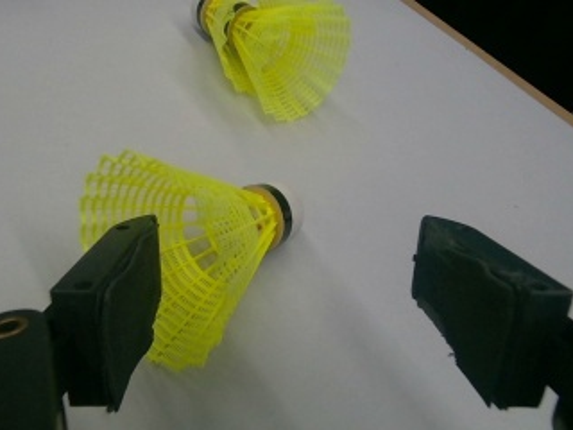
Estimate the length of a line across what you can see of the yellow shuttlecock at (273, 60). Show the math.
Real size: about 7.1 cm
Edges: (221, 60), (344, 60)
Size in pixels = 344 - 221 = 123 px
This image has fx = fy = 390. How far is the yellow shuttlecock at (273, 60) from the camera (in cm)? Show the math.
Distance = focal length * real size / size in pixels = 390 * 7.1 / 123 = 22.5 cm
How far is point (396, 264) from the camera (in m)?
0.181
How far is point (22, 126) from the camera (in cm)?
16.9
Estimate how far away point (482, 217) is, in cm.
22.2
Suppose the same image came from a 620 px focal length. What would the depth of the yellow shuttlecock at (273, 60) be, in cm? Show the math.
Distance = focal length * real size / size in pixels = 620 * 7.1 / 123 = 35.8 cm
